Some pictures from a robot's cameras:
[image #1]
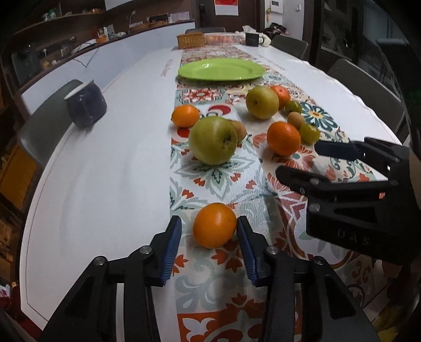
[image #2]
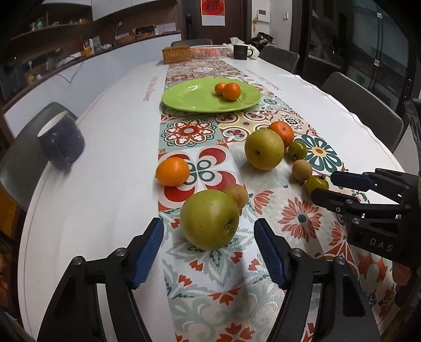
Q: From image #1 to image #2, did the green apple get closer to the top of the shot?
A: no
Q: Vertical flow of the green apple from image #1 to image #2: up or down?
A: down
